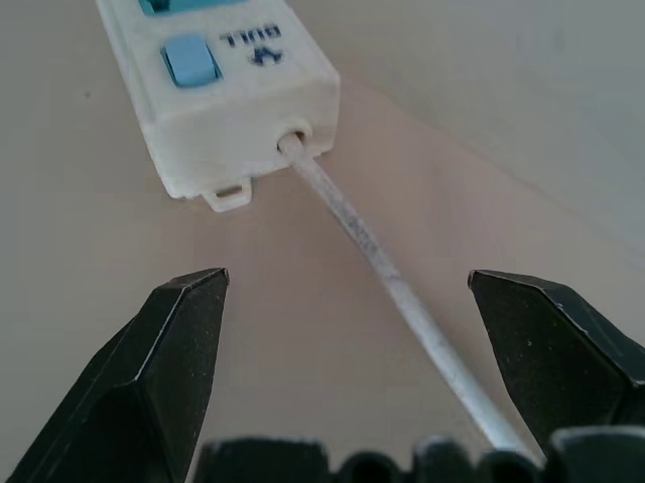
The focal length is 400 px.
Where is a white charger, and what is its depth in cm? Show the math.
Position in the image: (227, 75)
Opposite edges: (137, 114), (319, 49)
Span in the image = √((319 − 137)² + (114 − 49)²) = 193 px
Actual span ≈ 6.6 cm
Depth = focal length × actual span ÷ span in the image = 400 × 6.6 ÷ 193 = 13.7 cm
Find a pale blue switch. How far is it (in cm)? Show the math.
Position in the image: (194, 67)
Opposite edges: (168, 68), (209, 53)
Span in the image = √((209 − 168)² + (68 − 53)²) = 44 px
Actual span ≈ 1.4 cm
Depth = focal length × actual span ÷ span in the image = 400 × 1.4 ÷ 44 = 12.7 cm
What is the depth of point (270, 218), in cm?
14.4
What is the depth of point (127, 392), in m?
0.059
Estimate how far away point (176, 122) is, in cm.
11.9
